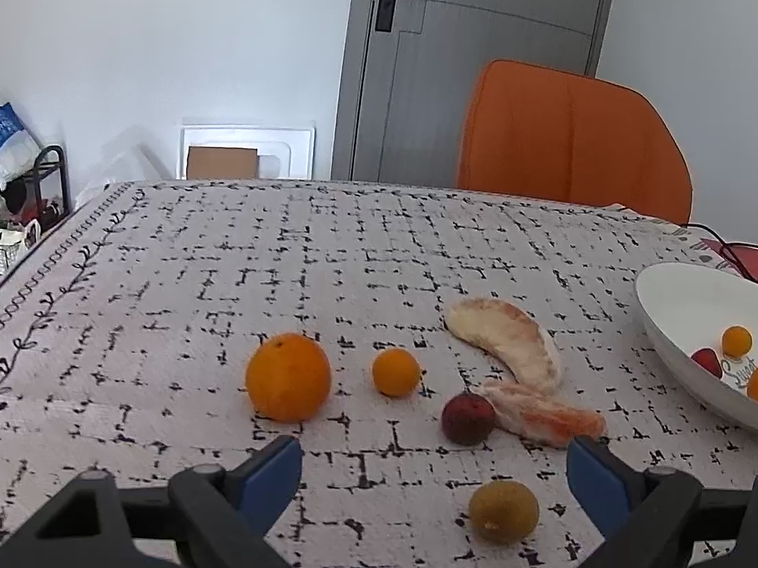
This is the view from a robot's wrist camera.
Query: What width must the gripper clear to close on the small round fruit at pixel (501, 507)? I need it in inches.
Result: 1.1in or so.
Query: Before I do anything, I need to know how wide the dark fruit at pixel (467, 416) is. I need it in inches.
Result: I'd put it at 1.0in.
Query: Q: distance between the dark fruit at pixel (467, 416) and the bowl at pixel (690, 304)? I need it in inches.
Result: I get 9.4in.
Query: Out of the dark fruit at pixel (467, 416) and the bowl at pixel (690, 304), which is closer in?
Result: That would be the dark fruit.
